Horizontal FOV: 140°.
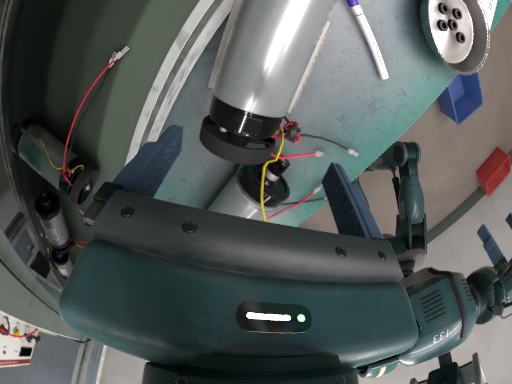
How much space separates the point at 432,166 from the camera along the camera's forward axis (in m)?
1.19

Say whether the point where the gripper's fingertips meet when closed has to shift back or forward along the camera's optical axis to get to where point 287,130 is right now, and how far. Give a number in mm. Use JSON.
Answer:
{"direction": "forward", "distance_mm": 77}

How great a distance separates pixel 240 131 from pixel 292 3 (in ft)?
0.39

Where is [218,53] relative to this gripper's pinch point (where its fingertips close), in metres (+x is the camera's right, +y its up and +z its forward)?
(-0.039, 0.114, 0.030)

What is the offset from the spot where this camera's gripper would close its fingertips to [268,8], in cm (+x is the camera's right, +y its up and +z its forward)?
(0.8, 10.9, -3.7)

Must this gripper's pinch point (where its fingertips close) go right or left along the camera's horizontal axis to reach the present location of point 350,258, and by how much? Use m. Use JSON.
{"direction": "right", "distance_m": 0.032}

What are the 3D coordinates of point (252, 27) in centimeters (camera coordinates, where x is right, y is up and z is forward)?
(-0.3, 12.6, 12.6)

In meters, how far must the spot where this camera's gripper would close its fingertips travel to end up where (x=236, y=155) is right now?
0.05

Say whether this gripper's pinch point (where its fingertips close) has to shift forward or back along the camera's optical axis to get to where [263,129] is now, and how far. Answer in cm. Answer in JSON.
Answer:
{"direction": "forward", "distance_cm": 3.5}

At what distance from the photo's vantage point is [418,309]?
0.34 metres

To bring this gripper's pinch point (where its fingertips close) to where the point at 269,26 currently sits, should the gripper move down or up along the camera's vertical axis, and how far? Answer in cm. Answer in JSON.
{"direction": "up", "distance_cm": 9.6}

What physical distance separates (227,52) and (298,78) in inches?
2.58

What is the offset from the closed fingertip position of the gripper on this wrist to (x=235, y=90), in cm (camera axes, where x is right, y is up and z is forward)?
(-1.8, 5.7, 0.9)

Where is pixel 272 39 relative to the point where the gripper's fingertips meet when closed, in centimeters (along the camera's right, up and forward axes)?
(1.1, 8.7, -2.2)

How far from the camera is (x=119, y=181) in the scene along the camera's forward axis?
0.08 metres

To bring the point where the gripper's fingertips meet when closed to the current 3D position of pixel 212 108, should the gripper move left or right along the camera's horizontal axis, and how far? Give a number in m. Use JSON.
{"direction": "left", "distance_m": 0.042}

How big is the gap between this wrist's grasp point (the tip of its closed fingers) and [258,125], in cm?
4.1

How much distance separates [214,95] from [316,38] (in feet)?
0.35

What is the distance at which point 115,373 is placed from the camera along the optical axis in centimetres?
115.4

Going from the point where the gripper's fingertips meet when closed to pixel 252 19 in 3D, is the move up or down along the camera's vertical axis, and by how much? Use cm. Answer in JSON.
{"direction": "up", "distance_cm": 10.5}
